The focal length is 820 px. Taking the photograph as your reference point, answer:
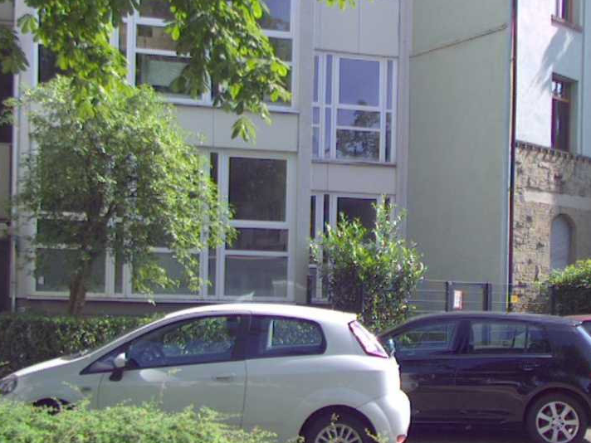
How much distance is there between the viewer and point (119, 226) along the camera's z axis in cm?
1376

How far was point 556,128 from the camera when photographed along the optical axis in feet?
75.2

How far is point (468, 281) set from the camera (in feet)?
56.9

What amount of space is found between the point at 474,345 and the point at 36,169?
7.01m

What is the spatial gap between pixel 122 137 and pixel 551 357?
22.6ft

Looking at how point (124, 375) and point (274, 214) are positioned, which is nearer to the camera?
point (124, 375)

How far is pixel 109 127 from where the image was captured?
13771mm

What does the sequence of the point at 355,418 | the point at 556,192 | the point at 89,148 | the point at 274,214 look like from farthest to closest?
the point at 556,192 → the point at 274,214 → the point at 89,148 → the point at 355,418

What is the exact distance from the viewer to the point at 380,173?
22.9 metres

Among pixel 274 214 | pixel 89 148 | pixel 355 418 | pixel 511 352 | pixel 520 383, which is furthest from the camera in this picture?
pixel 274 214

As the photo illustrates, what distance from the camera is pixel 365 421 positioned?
22.7 feet

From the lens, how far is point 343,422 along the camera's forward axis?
6882 mm

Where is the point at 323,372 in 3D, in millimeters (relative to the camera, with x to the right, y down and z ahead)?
(238, 1244, 6975)

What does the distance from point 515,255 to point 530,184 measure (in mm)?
1951

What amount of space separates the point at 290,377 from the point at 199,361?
0.80 metres

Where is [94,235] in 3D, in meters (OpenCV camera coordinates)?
(-3.10, 0.21, 12.58)

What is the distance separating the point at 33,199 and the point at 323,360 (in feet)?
24.7

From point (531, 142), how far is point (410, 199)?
3.49 m

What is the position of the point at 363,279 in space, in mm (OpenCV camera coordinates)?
(1266, 1041, 15336)

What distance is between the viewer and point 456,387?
29.3 ft

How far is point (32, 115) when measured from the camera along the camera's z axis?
12429 millimetres

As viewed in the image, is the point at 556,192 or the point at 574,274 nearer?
the point at 574,274
